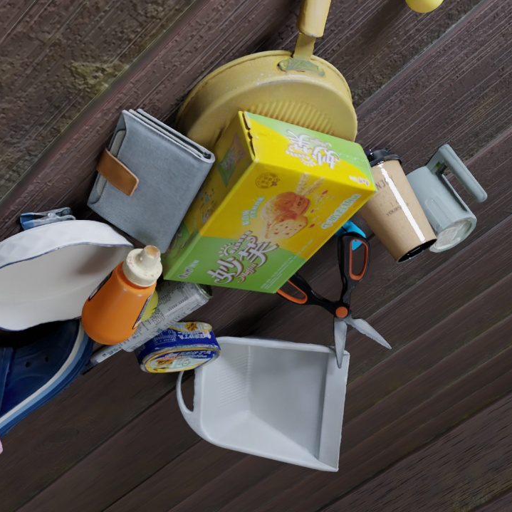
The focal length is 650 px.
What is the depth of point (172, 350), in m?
1.008
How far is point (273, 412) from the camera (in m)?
1.028
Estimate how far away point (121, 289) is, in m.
0.695
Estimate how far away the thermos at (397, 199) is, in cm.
87.6
